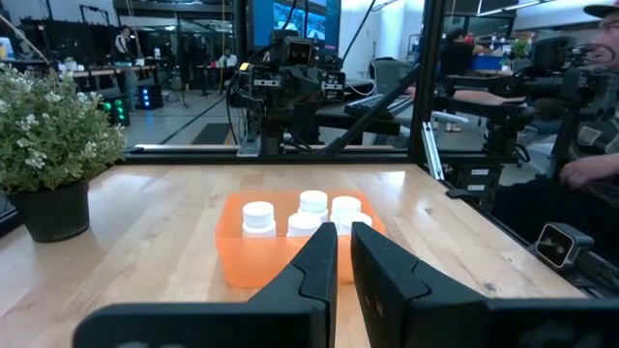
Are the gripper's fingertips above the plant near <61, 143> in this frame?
no

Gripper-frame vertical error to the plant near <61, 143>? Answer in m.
0.028 metres down

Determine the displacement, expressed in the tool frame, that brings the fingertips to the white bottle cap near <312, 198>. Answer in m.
0.010 metres to the left, 0.103 metres down, 0.264 metres forward

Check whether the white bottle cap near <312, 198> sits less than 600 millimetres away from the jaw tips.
yes

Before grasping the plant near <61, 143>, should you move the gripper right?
no

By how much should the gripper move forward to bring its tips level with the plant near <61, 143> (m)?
approximately 0.245 metres

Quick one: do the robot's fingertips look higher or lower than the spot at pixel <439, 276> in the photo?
higher

